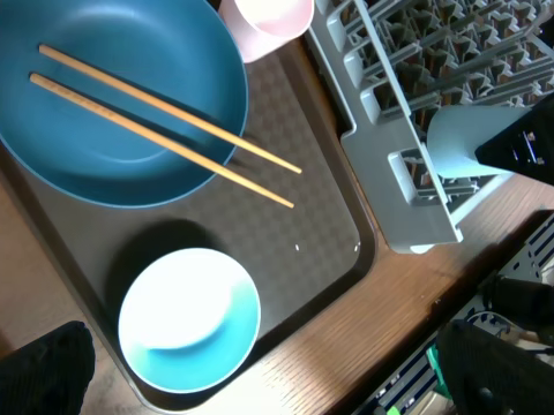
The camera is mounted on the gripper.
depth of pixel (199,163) 31.6 centimetres.
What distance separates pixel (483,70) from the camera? 52.9 centimetres.
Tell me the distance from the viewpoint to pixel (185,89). 35.6 centimetres.
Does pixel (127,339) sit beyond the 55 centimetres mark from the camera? Nope.
